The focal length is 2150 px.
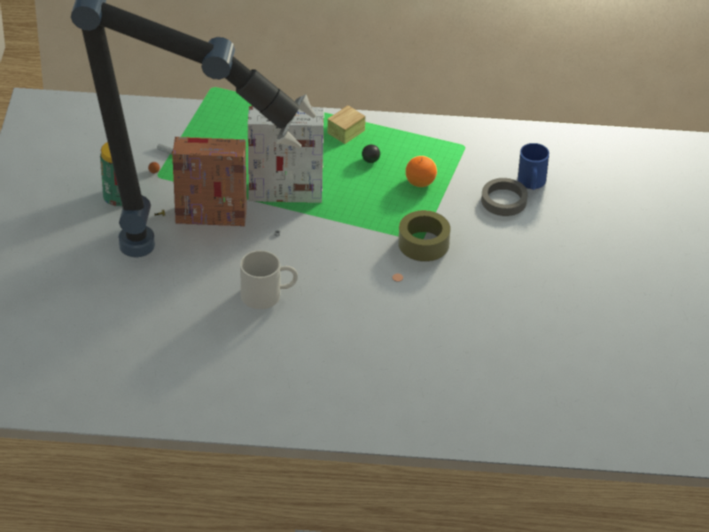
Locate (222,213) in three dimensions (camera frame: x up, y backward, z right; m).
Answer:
(0.114, -4.632, -0.283)

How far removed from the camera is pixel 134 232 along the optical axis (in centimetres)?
453.2

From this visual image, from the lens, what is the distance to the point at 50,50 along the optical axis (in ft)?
17.46

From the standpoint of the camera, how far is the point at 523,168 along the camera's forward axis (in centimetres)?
474.1

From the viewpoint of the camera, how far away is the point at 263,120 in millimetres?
4576

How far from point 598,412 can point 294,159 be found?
0.88m

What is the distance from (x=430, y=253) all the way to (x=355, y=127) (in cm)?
43.6

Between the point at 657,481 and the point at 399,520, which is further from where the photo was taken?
the point at 399,520

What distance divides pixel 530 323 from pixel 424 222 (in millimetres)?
349

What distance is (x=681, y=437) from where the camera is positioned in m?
4.24

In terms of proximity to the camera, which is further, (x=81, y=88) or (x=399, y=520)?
(x=81, y=88)

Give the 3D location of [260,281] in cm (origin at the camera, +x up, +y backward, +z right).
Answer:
(-3.2, -441.9, -19.4)

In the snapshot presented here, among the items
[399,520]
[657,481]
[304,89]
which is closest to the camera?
[657,481]

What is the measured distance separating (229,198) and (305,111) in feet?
1.13

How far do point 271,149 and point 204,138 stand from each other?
15.2 cm

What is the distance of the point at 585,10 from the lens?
5.12 metres

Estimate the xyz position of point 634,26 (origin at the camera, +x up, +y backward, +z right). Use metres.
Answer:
(0.573, -5.139, 0.668)

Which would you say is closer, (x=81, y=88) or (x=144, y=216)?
(x=144, y=216)

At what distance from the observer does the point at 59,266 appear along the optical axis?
14.938ft

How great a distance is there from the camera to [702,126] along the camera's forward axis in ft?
17.50

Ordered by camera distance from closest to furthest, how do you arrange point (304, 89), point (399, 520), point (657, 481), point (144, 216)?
point (657, 481) < point (144, 216) < point (399, 520) < point (304, 89)

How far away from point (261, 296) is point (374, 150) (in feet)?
1.72

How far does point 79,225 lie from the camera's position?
464.7cm
